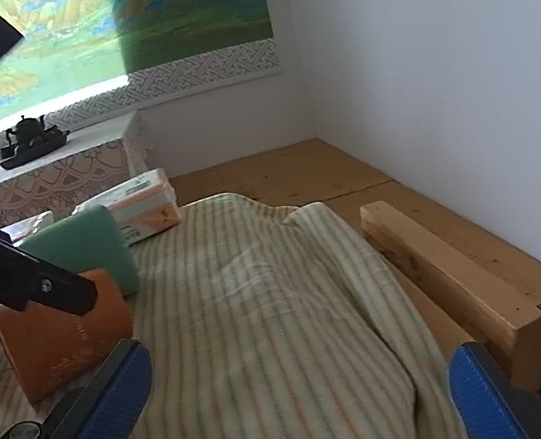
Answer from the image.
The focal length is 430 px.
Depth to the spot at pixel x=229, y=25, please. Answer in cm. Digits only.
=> 164.6
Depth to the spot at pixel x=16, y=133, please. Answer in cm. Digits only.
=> 118.1
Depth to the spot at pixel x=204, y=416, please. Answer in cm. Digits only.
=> 19.7
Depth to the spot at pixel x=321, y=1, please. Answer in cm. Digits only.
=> 136.3
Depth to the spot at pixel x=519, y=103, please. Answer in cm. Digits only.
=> 69.1
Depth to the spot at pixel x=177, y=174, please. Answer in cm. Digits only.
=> 181.5
